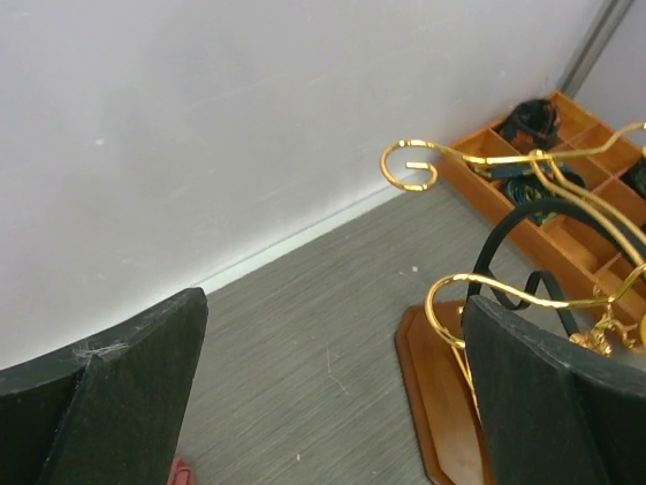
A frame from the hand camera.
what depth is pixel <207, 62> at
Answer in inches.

13.9 in

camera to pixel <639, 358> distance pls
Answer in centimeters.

51.3 cm

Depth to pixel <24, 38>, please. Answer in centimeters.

27.3 cm

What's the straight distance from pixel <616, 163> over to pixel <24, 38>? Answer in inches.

29.5 in

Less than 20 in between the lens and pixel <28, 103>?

Yes

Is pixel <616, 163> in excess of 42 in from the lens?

No

